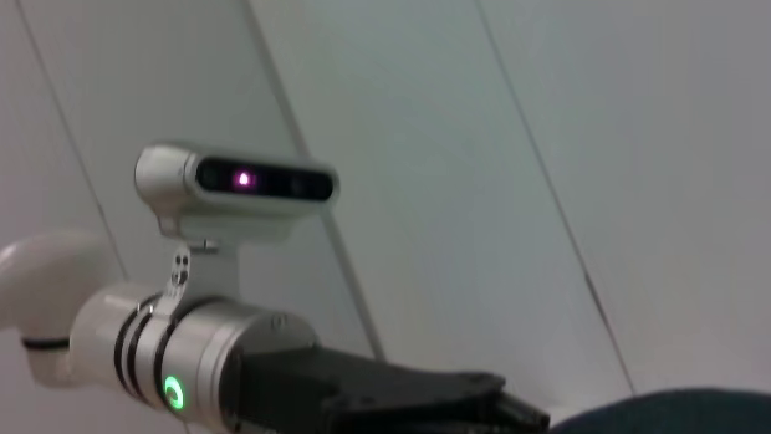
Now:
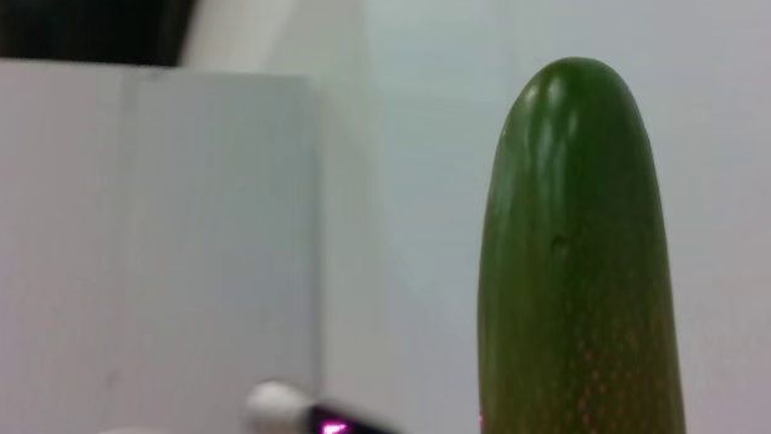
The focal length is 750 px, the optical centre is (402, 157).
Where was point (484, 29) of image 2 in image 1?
out of view
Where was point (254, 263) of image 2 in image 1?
[179, 74]
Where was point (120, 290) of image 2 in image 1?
[50, 142]
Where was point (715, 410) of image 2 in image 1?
[664, 61]
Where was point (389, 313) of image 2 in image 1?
[327, 81]
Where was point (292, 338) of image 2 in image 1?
[248, 137]
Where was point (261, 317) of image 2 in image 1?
[208, 126]
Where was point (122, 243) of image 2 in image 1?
[31, 94]
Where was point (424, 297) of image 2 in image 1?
[353, 52]
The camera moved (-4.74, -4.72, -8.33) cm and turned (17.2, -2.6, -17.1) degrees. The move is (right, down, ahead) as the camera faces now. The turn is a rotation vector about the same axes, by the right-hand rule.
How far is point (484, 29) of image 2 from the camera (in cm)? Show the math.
In image 1: out of view, so can't triangulate
Depth by eye ~ 85.5 cm
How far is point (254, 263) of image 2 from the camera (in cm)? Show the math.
In image 1: (179, 74)
Lens distortion: small
Without the rotation = (179, 74) rotated by (-17.2, 2.6, 17.1) degrees = (216, 241)
Disparity in x = 216 - 254 = -38 px
Pixels from centre = 216 - 402 = -186 px
Depth = (focal length * move right - pixels from centre * move ahead) / disparity = (750 * (-4.74) - (-186) * (-8.33)) / (-38) = (-3555 - 1549.38) / (-38) = -5104.38 / (-38) = 134.3 cm
